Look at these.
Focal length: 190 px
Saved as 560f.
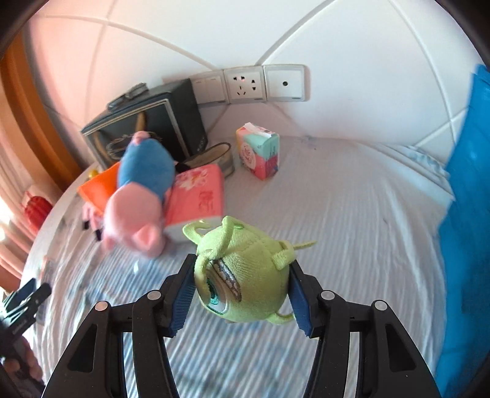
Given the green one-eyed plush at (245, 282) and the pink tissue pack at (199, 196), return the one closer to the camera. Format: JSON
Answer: {"value": "green one-eyed plush"}
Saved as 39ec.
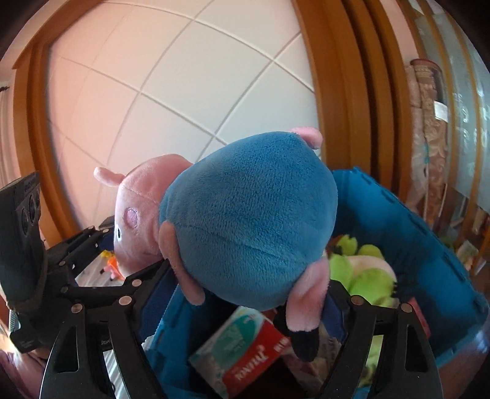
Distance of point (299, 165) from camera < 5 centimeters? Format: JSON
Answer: {"value": false}
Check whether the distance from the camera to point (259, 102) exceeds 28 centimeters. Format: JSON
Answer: {"value": true}
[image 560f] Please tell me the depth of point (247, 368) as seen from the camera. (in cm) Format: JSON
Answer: {"value_cm": 15.9}
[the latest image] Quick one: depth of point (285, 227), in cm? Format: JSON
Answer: {"value_cm": 7.5}
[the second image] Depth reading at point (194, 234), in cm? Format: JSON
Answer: {"value_cm": 8.1}
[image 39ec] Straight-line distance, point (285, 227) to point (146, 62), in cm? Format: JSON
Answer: {"value_cm": 91.4}
